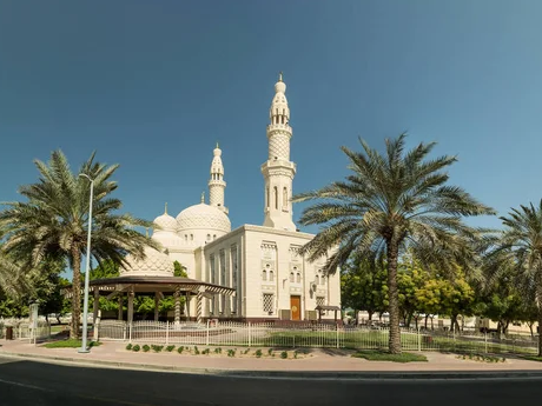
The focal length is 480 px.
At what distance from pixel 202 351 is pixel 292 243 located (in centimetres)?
2922

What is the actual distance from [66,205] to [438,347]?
19988mm

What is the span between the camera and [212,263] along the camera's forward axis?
2225 inches

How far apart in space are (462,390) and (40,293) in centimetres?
4555

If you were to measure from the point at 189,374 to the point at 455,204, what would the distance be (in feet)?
39.2

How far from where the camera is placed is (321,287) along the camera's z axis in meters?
49.8

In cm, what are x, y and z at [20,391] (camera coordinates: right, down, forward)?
(-540, 408, 1049)

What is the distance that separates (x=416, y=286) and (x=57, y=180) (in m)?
36.2

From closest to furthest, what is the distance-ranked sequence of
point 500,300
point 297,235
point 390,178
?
1. point 390,178
2. point 500,300
3. point 297,235

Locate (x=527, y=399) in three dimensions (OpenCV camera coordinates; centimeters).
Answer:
(579, 445, 1051)

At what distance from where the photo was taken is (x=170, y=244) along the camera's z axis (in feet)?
200

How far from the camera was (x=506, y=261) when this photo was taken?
22315 mm

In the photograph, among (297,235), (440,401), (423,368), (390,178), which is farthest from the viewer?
(297,235)

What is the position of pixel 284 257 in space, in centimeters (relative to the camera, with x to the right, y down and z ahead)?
(140, 550, 4808)

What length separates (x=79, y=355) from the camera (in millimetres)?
18670

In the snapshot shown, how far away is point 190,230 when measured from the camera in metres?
65.0

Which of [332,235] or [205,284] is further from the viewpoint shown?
[205,284]

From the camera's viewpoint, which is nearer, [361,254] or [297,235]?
[361,254]

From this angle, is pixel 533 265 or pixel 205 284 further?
pixel 205 284

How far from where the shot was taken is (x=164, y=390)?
11.0 m

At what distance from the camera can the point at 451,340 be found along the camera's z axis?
27.2m

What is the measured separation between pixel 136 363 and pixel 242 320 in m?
29.0

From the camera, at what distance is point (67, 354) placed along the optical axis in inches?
754
